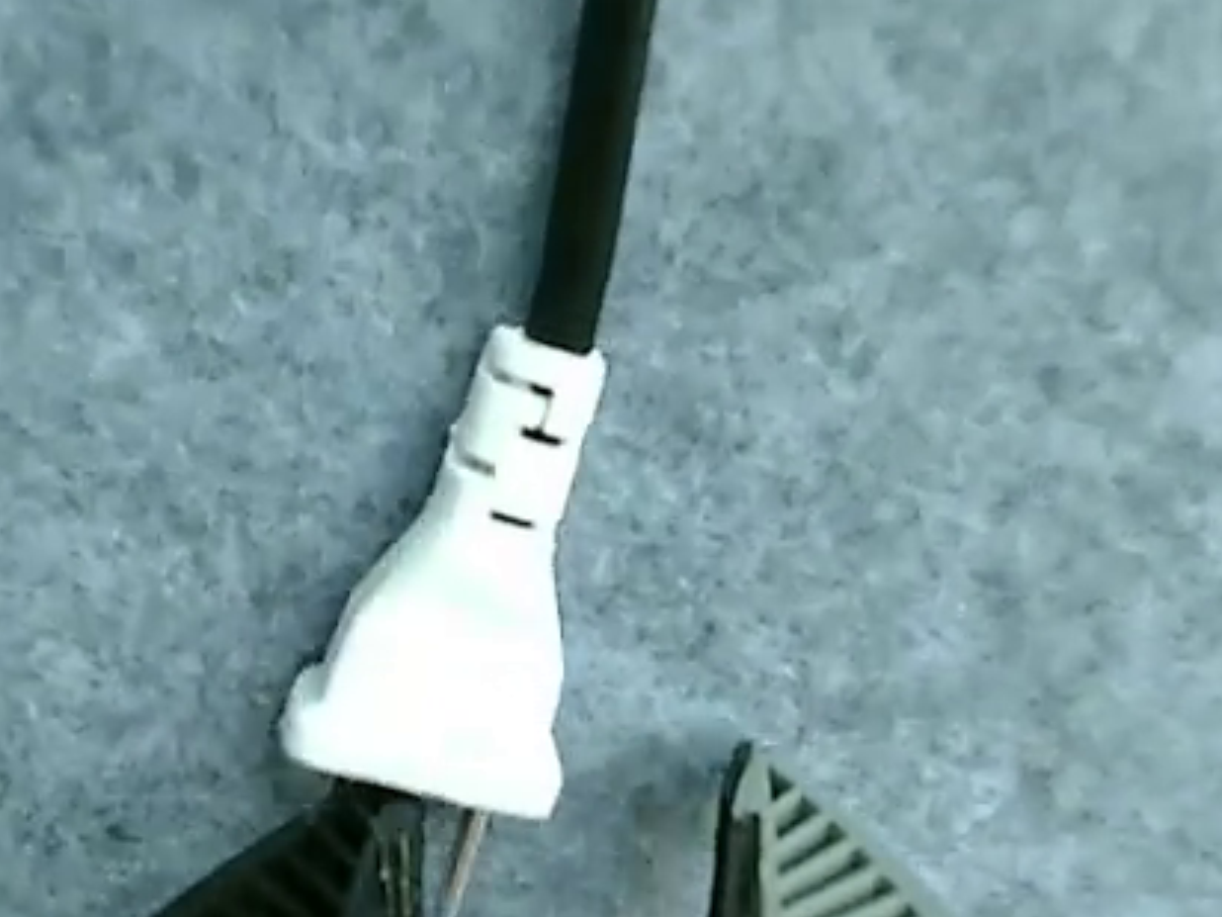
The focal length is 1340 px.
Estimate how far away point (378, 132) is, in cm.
10.0
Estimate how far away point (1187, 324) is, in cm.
10.6
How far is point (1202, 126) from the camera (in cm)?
9.9
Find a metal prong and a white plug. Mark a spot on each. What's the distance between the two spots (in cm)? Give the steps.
Metal prong: at (476, 820), depth: about 12.7 cm
White plug: at (428, 701), depth: about 11.4 cm
Gap in the image plane: about 1.3 cm
Depth gap = 12.7 - 11.4 = 1.3 cm
Straight-line distance = sqrt(gap in the image plane^2 + depth gap^2) = sqrt(1.3^2 + 1.3^2) = 1.8 cm
